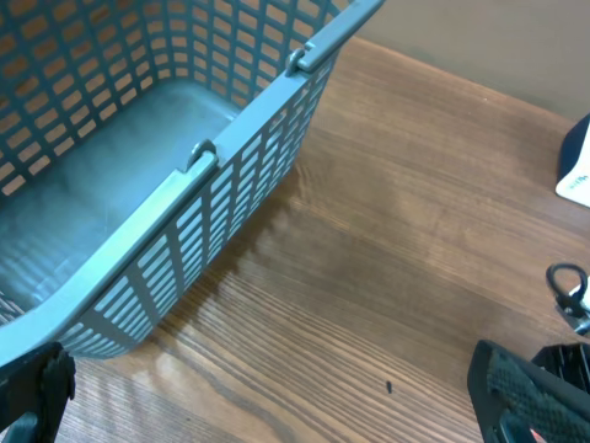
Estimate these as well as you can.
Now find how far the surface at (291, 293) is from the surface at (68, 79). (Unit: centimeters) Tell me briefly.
It's about 35.0 cm.

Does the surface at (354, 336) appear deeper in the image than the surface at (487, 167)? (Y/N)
N

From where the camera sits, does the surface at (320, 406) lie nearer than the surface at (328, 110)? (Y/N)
Y

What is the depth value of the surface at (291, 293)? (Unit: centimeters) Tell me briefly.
Looks like 47.6 cm.

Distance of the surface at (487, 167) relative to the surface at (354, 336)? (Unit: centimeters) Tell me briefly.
34.2 cm

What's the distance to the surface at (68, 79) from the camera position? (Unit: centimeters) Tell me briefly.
It's 42.4 cm away.

